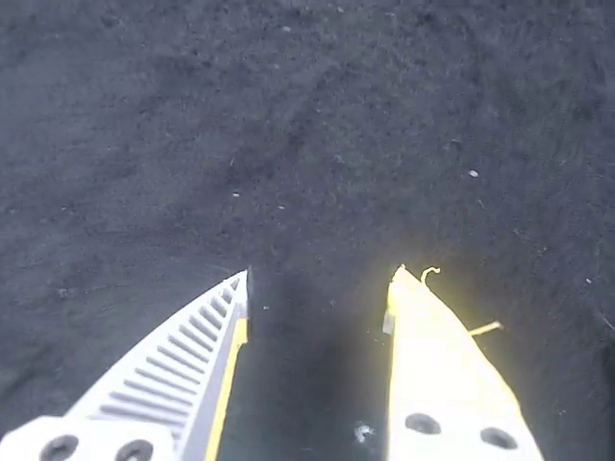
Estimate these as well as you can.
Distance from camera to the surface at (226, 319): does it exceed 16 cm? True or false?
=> False.
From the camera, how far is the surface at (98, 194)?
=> 14.0 cm.
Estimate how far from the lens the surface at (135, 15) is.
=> 14.0 cm.
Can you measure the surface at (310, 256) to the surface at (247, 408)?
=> 5.5 cm.
